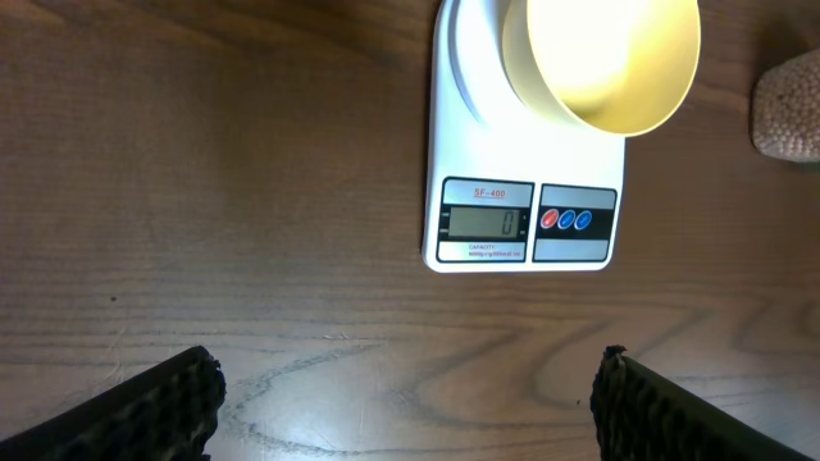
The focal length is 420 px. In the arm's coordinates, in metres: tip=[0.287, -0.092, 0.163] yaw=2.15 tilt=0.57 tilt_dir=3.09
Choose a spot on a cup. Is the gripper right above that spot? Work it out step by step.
Cup: at (602, 55)
Where the gripper would land: (313, 282)
Gap right in the image ≈ 0.178 m
Gap up in the image ≈ 0.148 m
Image right, in the arm's axes = (cos(yaw), sin(yaw)) = (cos(2.15), sin(2.15)) = (-0.547, 0.837)
Image up, in the arm's axes = (-sin(yaw), cos(yaw)) = (-0.837, -0.547)
Move = gap right × image right + gap up × image up = 0.178 × (-0.547, 0.837) + 0.148 × (-0.837, -0.547) = (-0.221, 0.068) m
Goal = tip + move = (0.287, -0.092) + (-0.221, 0.068) = (0.066, -0.024) m
Length of the move = √((-0.221)² + 0.068²) = 0.231 m
Lined up (within 0.02 m)? 0.231 ≥ 0.02, so no
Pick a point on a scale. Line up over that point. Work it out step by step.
Scale: at (525, 170)
Where the gripper would land: (313, 282)
Gap right in the image ≈ 0.135 m
Gap up in the image ≈ 0.073 m
Image right, in the arm's axes = (cos(yaw), sin(yaw)) = (cos(2.15), sin(2.15)) = (-0.547, 0.837)
Image up, in the arm's axes = (-sin(yaw), cos(yaw)) = (-0.837, -0.547)
Move = gap right × image right + gap up × image up = 0.135 × (-0.547, 0.837) + 0.073 × (-0.837, -0.547) = (-0.135, 0.073) m
Goal = tip + move = (0.287, -0.092) + (-0.135, 0.073) = (0.152, -0.019) m
Length of the move = √((-0.135)² + 0.073²) = 0.153 m
Already lined up (within 0.02 m)? 0.153 ≥ 0.02, so no
